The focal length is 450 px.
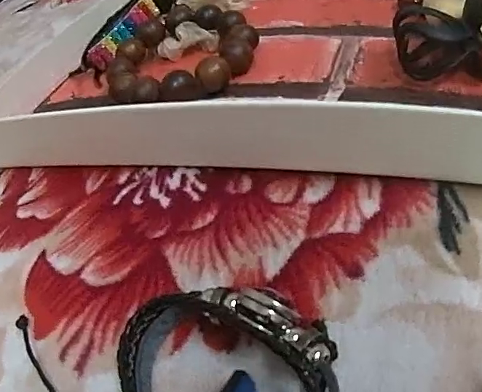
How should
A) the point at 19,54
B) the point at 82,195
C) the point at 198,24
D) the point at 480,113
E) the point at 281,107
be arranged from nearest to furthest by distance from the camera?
the point at 480,113, the point at 281,107, the point at 82,195, the point at 198,24, the point at 19,54

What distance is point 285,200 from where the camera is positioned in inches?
7.04

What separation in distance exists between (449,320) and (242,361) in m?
0.065

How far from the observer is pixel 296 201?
177 millimetres

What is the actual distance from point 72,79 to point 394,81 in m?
0.227

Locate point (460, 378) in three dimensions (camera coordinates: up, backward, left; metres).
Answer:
(-0.051, -0.107, -0.060)

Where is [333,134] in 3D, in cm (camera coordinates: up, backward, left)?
(2.3, -16.0, -3.3)

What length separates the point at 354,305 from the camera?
0.441 feet

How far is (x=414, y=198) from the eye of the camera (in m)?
0.162

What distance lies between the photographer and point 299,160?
6.89 inches

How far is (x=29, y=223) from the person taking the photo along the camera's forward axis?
209 millimetres

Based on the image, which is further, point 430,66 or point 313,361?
point 430,66

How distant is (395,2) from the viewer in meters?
0.294

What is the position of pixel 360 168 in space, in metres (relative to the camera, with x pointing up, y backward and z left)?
(0.011, -0.169, -0.046)

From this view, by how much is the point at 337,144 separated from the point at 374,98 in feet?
0.193

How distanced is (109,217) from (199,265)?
57 millimetres

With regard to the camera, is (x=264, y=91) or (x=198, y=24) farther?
(x=198, y=24)

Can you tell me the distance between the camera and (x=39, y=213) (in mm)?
213

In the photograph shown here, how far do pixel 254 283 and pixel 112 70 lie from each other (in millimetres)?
173

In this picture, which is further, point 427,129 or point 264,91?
point 264,91

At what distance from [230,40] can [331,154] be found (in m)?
0.118

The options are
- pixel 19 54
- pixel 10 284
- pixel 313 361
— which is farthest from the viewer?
pixel 19 54

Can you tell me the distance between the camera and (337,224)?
16.2cm
